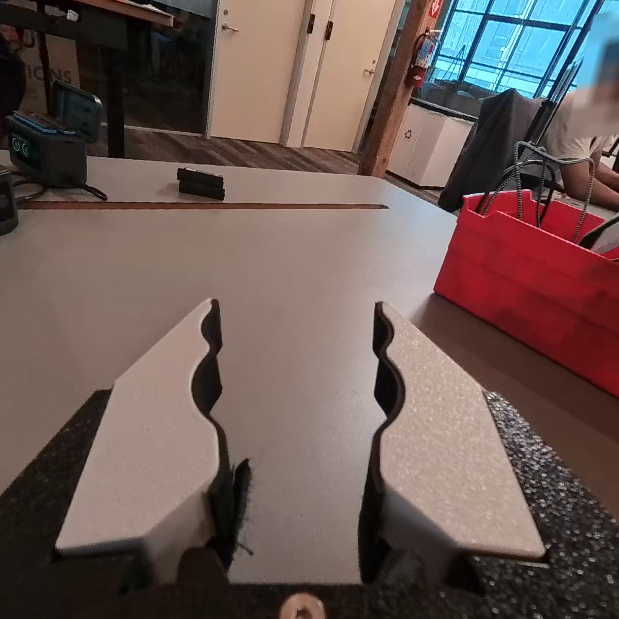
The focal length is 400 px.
Query: Next: point <88, 559> or point <415, 78>, which is closer to the camera?
Result: point <88, 559>
Query: Could you figure out which of point <232, 353> and point <586, 352> is farther away?
Result: point <586, 352>
Query: Estimate how far from the lens point <333, 155> is. A rough figure will do.
Result: about 4.88 metres
Query: Is point <180, 539> further away from the camera than point <287, 569>? (Y/N)
Result: N
Query: Determine the distance from point <232, 353> to point <180, 539>. A rough figure will do.
Result: about 0.21 metres
